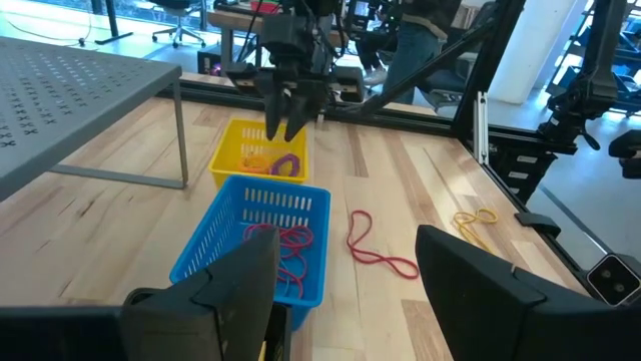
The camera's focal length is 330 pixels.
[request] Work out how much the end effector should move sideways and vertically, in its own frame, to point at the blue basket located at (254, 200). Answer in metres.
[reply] In the gripper frame, pointing the fingers straight at the blue basket located at (254, 200) calls for a shift of 0.09 m to the left and 0.09 m down.
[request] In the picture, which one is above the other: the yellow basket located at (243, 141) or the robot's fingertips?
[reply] The yellow basket located at (243, 141) appears above the robot's fingertips in the picture.
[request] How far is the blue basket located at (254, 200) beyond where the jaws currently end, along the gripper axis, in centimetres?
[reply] Still 24 cm.
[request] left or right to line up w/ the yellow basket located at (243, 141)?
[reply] That's left.
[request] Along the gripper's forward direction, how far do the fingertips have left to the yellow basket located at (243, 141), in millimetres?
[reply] Something like 386 mm.
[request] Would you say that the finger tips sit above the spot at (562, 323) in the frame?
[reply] Yes.
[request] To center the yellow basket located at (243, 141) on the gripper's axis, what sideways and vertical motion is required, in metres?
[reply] Move the gripper 0.13 m to the left and 0.05 m down.
